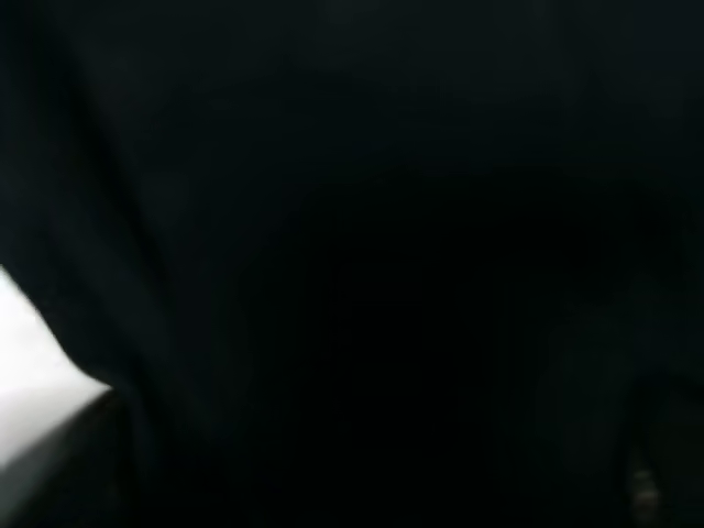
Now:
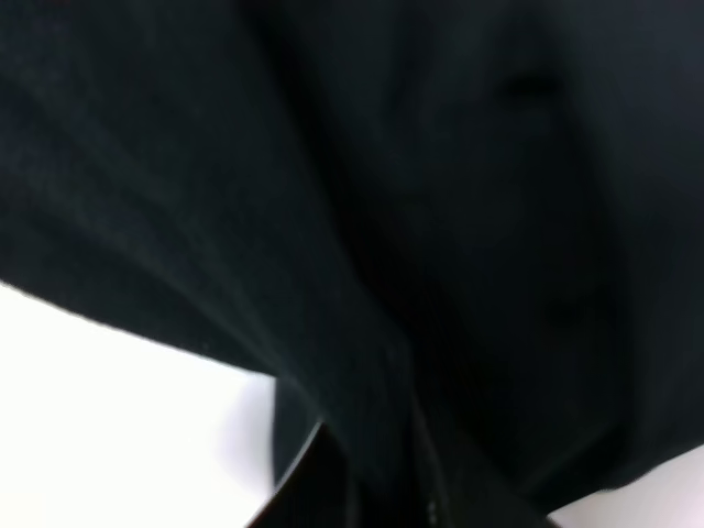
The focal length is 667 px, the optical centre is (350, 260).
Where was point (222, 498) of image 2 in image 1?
out of view
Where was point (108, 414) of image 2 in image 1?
out of view
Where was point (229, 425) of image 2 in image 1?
out of view
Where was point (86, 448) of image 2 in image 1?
out of view
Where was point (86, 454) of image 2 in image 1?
out of view
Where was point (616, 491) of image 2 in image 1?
out of view
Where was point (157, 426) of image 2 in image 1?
out of view
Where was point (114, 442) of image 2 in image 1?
out of view
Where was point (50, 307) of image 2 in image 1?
out of view
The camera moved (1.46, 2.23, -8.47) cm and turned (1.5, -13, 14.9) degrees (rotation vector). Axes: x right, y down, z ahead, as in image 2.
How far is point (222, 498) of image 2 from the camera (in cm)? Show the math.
Same point in image 1: out of view, so can't triangulate
Depth by eye ≈ 20.5 cm
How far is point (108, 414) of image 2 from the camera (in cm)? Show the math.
Same point in image 1: out of view, so can't triangulate
Depth by eye ≈ 19.7 cm
